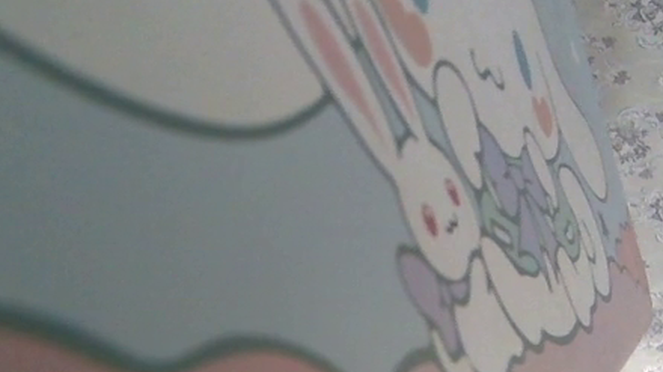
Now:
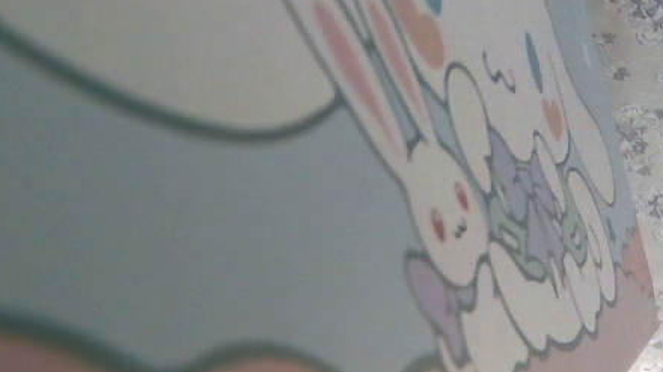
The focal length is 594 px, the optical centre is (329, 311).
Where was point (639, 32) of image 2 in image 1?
[639, 36]
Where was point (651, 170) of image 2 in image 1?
[653, 174]
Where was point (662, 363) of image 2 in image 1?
out of view
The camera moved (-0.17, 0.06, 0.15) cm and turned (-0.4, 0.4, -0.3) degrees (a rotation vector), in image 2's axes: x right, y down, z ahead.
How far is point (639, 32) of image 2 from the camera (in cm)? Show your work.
Same point in image 1: (639, 36)
Lens distortion: small
Without the rotation = (639, 36) rotated by (0.4, -0.4, 0.3) degrees = (636, 34)
Shift in x = 636 - 639 = -3 px, too small to triangulate
Depth ≈ 53.3 cm
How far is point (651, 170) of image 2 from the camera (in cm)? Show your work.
Same point in image 1: (653, 174)
Lens distortion: small
Without the rotation = (653, 174) rotated by (0.4, -0.4, 0.3) degrees = (649, 172)
Shift in x = 649 - 651 = -2 px, too small to triangulate
Depth ≈ 57.1 cm
